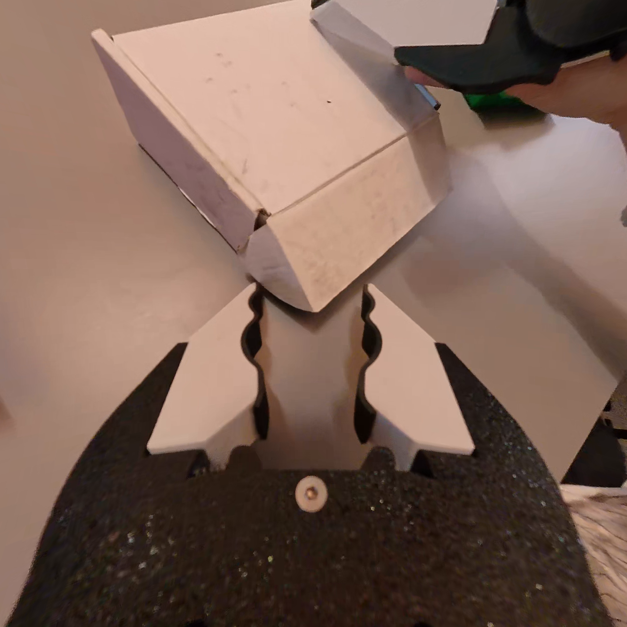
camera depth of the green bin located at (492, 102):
28.0 cm
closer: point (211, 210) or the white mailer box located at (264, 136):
the white mailer box located at (264, 136)
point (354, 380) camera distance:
16.4 cm
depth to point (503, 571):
4.1 cm
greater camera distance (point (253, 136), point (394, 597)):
point (253, 136)
